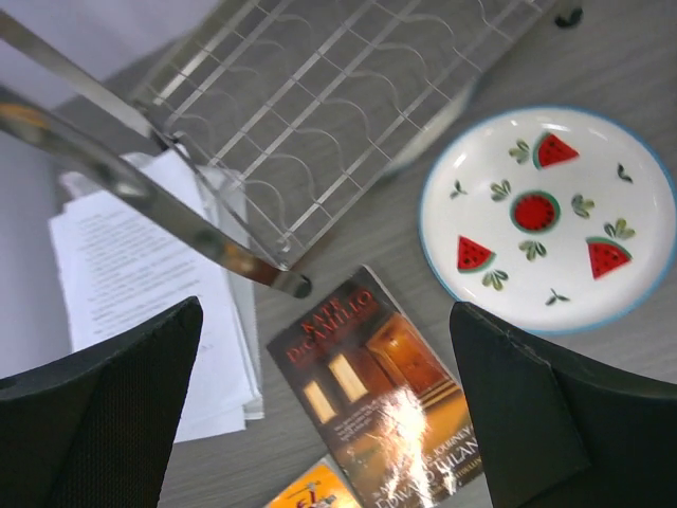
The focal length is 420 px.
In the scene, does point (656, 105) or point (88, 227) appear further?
point (88, 227)

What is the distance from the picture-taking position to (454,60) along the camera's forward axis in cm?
38.9

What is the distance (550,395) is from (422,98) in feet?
1.167

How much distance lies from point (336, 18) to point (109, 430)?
1.490 feet

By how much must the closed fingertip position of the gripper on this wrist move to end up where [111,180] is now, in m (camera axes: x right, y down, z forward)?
(-0.123, -0.060, 0.080)

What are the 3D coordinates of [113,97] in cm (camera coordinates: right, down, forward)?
(-23.0, -16.1, 41.9)

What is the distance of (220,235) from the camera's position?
282 mm

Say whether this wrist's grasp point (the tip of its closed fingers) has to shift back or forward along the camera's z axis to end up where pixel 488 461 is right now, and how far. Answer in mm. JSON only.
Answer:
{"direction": "back", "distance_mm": 34}

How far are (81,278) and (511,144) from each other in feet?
1.656

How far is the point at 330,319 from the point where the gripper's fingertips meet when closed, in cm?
24.8

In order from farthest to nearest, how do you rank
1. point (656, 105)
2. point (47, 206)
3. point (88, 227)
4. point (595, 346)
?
point (47, 206) → point (88, 227) → point (656, 105) → point (595, 346)

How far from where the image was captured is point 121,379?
0.295 ft

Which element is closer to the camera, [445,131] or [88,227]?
[445,131]

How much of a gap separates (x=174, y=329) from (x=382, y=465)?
291mm

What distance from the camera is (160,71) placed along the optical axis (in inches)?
18.75

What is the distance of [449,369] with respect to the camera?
0.358 m

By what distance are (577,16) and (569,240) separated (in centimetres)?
22.8

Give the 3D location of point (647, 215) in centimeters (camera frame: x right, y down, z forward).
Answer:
(25.7, -3.4, 34.2)

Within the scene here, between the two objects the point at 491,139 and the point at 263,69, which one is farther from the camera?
the point at 263,69

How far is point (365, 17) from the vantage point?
426 millimetres

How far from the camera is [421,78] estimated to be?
39.6 centimetres

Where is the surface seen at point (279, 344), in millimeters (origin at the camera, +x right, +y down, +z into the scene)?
(-58, 86, 405)

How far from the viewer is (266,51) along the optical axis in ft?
1.477

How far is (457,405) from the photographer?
34.2 centimetres

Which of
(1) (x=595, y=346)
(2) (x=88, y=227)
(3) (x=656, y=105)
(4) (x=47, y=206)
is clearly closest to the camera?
(1) (x=595, y=346)

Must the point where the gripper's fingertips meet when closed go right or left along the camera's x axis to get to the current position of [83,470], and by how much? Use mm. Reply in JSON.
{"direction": "left", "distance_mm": 44}

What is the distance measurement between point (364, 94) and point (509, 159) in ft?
0.501
